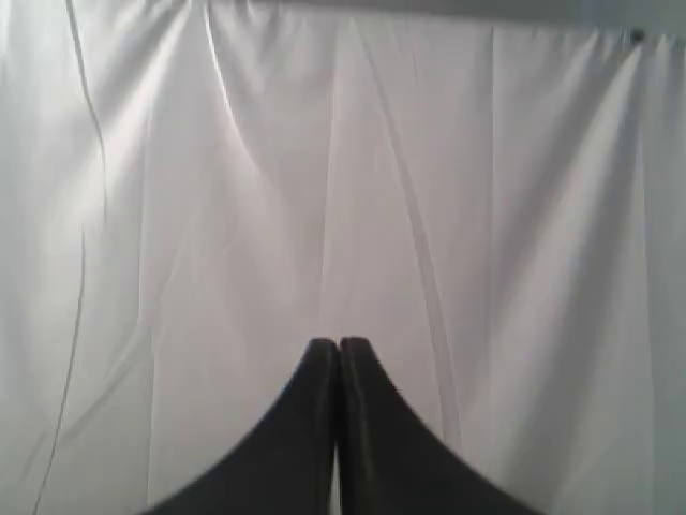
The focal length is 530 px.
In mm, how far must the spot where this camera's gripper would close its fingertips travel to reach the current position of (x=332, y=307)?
692

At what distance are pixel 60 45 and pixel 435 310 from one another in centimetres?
70.2

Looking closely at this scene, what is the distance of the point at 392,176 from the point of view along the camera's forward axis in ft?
2.727

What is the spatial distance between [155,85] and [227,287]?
13.13 inches

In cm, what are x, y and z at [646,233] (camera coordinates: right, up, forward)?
(47.4, 0.3, 82.7)

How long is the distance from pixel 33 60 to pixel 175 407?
0.569 m

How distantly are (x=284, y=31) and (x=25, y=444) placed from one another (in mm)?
748

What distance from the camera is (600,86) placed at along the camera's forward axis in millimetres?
870

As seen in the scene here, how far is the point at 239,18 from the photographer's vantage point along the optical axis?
2.730 ft

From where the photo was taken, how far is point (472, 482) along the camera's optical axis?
66mm

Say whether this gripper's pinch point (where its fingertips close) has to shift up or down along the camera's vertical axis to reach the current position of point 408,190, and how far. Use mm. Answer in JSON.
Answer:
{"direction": "up", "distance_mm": 102}

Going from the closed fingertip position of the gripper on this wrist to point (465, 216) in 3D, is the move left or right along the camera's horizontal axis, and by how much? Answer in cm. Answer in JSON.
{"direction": "right", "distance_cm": 19.6}

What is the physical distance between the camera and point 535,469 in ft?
2.604

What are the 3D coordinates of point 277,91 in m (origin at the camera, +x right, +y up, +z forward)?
(-0.101, 0.226, 0.834)

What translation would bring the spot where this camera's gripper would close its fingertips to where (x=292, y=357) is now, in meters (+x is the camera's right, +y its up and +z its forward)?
(-0.075, -0.156, 0.689)

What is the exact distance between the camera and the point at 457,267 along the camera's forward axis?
2.696ft

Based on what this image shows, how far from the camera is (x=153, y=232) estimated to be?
0.826m

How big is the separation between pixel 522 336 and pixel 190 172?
57.4 cm

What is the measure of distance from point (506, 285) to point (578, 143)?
0.867ft

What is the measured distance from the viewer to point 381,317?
80.9cm

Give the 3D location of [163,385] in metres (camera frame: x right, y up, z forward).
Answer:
(-0.273, -0.231, 0.817)

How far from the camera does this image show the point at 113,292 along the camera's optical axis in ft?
2.689
